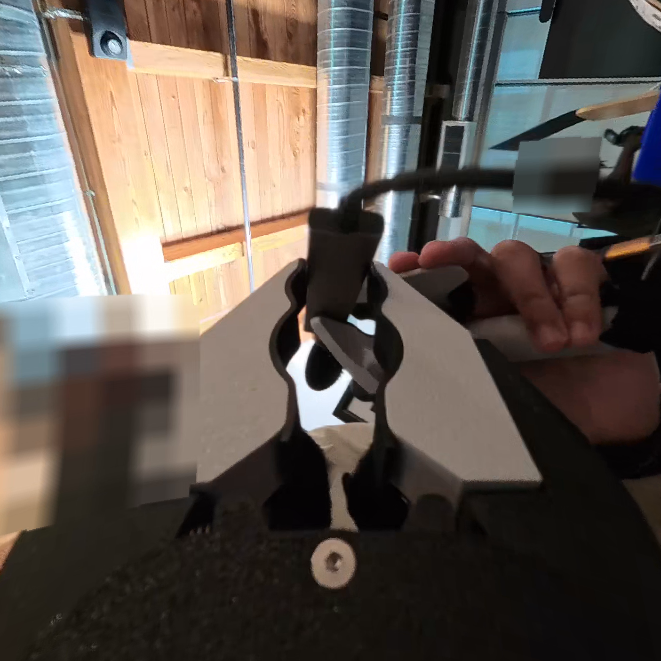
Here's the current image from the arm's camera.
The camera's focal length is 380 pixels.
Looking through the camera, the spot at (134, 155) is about 1918 millimeters away.
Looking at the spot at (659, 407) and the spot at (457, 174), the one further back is the spot at (659, 407).
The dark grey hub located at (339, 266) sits 129 millimeters from the camera.
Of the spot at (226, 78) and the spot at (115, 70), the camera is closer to the spot at (115, 70).
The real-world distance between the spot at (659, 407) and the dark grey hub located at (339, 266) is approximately 206 millimeters.
